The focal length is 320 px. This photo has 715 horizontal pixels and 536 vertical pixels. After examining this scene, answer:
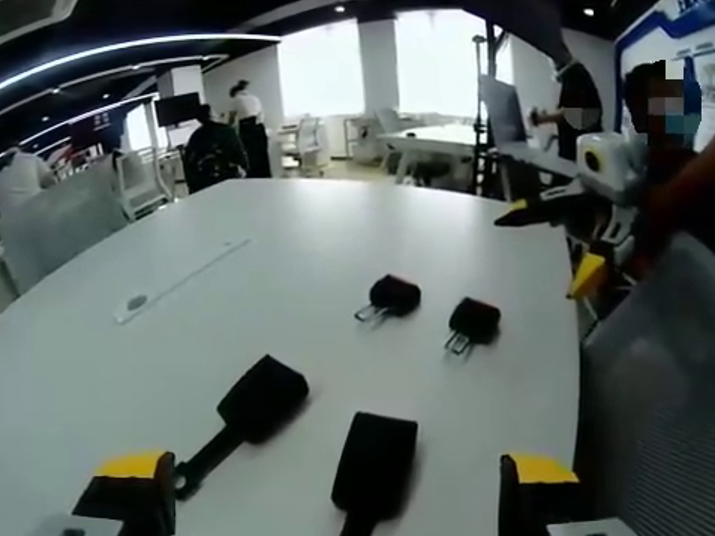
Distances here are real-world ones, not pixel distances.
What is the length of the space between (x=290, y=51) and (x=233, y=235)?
5.15 m

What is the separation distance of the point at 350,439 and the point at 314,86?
5.14 m

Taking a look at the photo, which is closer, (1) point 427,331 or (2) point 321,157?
(1) point 427,331

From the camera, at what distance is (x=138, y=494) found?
0.176 feet

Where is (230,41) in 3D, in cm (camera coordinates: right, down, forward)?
(-202.8, -396.3, 407.3)

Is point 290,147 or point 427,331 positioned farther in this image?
point 290,147

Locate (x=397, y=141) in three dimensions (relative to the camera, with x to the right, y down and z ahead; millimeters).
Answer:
(275, -839, 1974)

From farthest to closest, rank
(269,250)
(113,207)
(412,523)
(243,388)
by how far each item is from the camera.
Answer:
(113,207) > (269,250) > (243,388) > (412,523)

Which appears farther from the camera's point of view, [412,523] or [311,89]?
[311,89]

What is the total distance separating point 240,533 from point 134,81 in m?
6.79

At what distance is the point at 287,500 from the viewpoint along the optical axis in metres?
0.18

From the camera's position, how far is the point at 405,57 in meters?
3.64

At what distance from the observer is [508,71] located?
289.0 centimetres

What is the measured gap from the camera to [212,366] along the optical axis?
11.87 inches

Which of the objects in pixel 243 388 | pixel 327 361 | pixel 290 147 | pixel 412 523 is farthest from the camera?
pixel 290 147

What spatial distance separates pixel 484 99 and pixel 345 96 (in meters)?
4.10

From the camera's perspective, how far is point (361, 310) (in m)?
0.37

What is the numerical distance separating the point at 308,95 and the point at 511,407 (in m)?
5.15

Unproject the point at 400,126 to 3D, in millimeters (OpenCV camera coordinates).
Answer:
(401, -1272, 2630)

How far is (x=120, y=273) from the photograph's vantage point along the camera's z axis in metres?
0.52

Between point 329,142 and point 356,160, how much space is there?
0.54 metres

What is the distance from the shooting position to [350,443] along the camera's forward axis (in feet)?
0.65

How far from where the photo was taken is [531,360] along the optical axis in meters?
0.29
